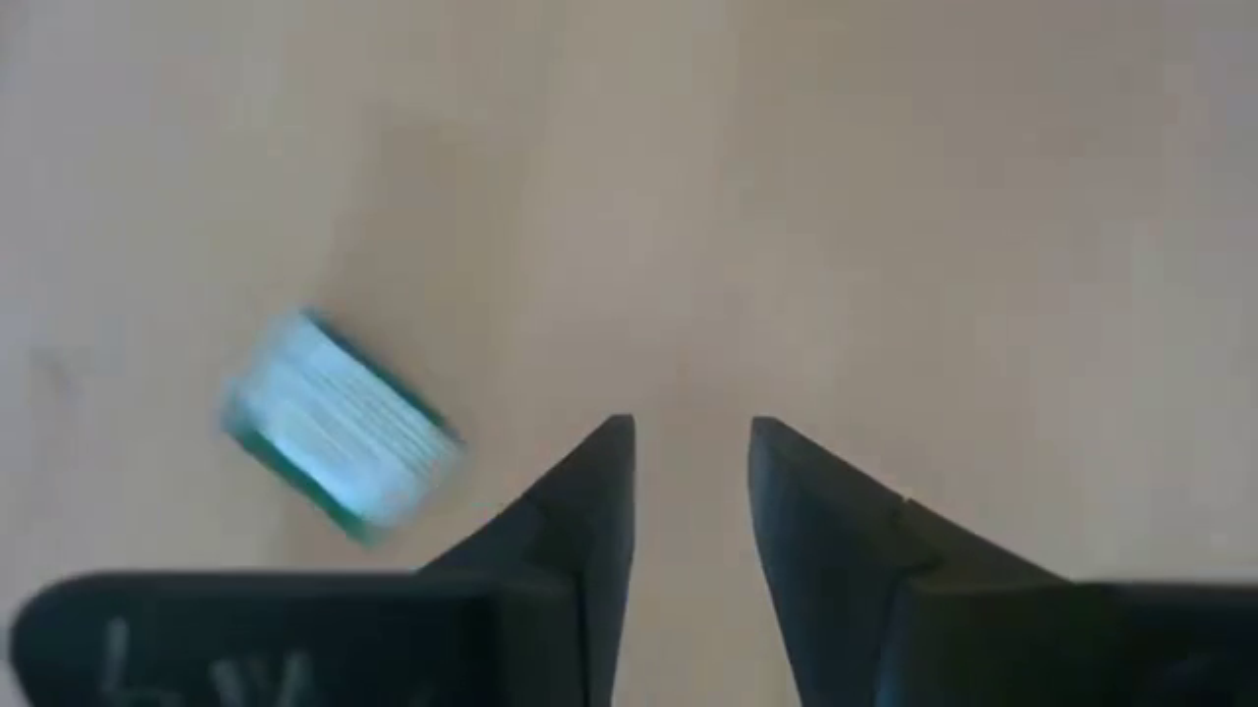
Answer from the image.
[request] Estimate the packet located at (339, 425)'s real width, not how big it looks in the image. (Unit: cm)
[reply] approximately 3.7 cm
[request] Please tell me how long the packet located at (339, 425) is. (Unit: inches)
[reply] approximately 2.2 in
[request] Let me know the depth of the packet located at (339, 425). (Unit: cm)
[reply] approximately 16.1 cm
